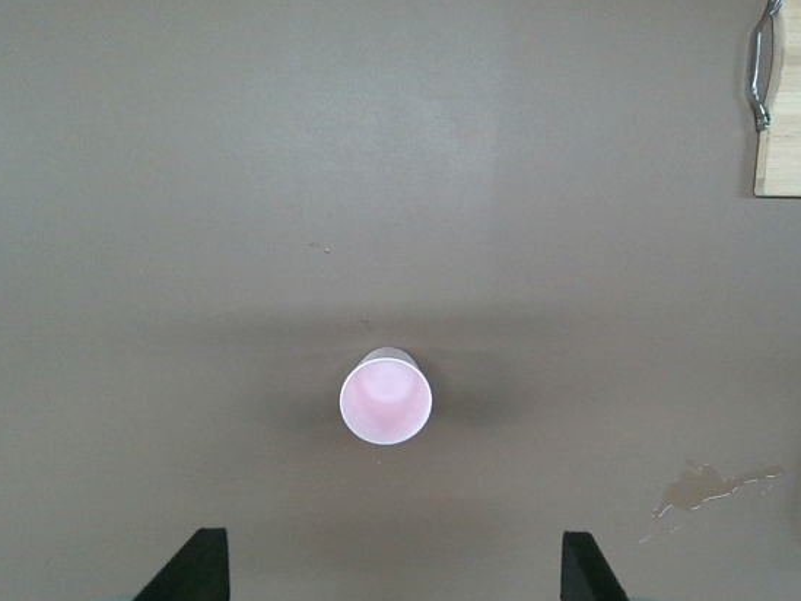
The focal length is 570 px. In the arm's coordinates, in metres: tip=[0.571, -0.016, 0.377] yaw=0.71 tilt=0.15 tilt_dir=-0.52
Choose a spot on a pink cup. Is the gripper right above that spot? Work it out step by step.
Pink cup: pixel (385, 400)
Going straight down, the gripper lands at: (401, 303)
Error right in the image ≈ -0.018 m
Error up in the image ≈ -0.094 m
Image right, in the arm's axes = (cos(yaw), sin(yaw)) = (cos(0.71), sin(0.71)) = (0.758, 0.652)
Image up, in the arm's axes = (-sin(yaw), cos(yaw)) = (-0.652, 0.758)
Move = error right × image right + error up × image up = -0.018 × (0.758, 0.652) + (-0.094) × (-0.652, 0.758) = (0.048, -0.083) m
Target = tip + move = (0.571, -0.016) + (0.048, -0.083) = (0.619, -0.099) m
Length of the move = √(0.048² + (-0.083)²) = 0.096 m
Lined up (within 0.02 m)? 0.096 ≥ 0.02, so no
